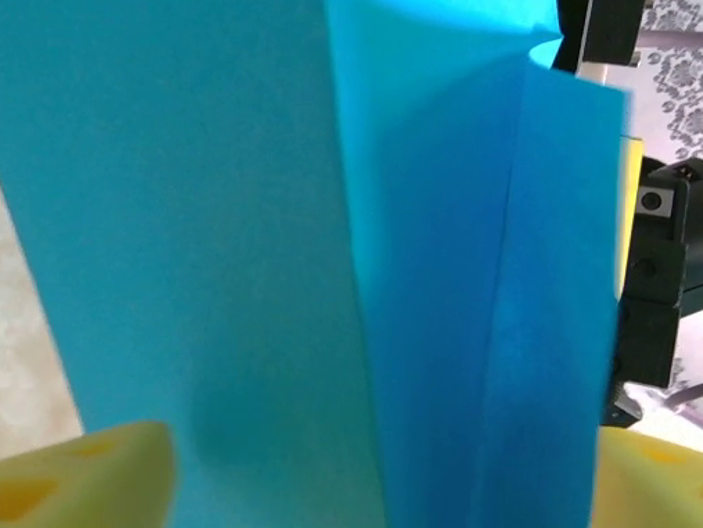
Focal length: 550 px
I'd like the distance from the camera to the surface at column 573, row 128. (Unit: millimetres) Roughly is fine. -> 77 millimeters.
Could you estimate how far the surface at column 538, row 427 is from the camera, in millimetres? Roughly is fine. -> 90 millimeters.
For this image, determine the depth of the surface at column 563, row 331. (Unit: millimetres) Roughly is fine. -> 84 millimeters.
